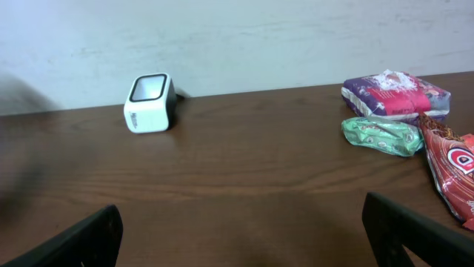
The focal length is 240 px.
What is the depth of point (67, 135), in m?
0.54
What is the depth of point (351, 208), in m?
0.29
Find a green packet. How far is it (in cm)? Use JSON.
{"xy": [381, 133], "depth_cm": 35.4}
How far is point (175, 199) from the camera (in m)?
0.33
